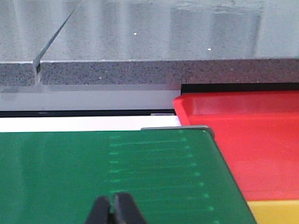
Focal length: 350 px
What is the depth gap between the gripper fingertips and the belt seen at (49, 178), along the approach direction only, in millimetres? 175 millimetres
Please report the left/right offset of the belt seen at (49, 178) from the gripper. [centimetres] Left 5.8 centimetres
